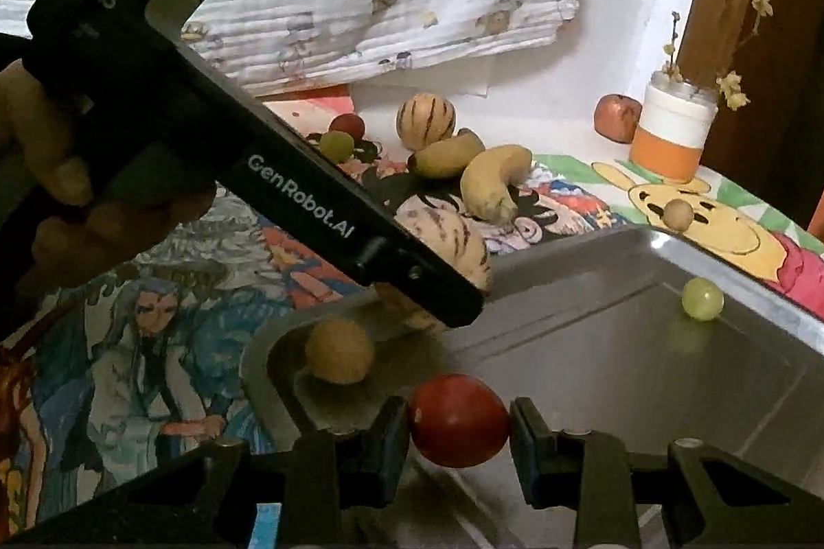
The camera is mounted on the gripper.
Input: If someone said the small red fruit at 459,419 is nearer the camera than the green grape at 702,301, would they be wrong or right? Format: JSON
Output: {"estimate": "right"}
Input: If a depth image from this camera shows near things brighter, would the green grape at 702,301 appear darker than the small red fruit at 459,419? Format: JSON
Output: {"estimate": "yes"}
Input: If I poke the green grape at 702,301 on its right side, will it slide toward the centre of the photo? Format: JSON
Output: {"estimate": "yes"}
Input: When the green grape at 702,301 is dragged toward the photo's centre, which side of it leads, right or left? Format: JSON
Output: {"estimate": "left"}
